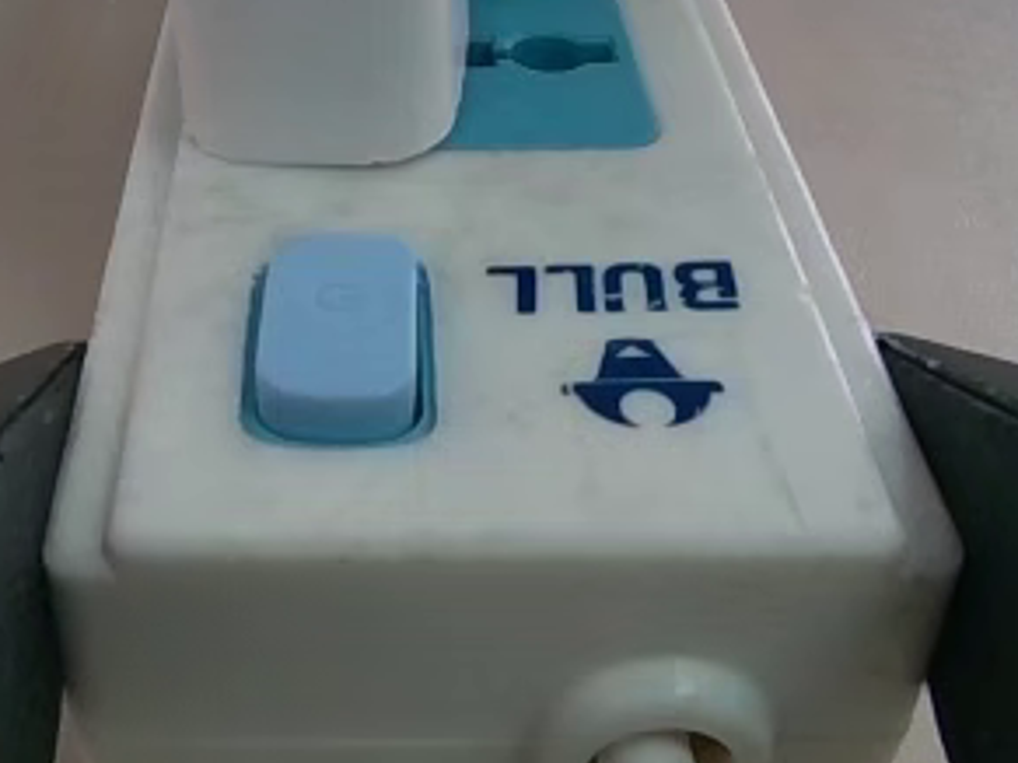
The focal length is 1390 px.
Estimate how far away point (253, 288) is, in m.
0.10
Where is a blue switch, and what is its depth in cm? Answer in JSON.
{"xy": [334, 355], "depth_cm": 9.3}
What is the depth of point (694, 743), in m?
0.09
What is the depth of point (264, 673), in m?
0.09
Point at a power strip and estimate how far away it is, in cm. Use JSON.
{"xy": [655, 512], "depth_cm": 8.5}
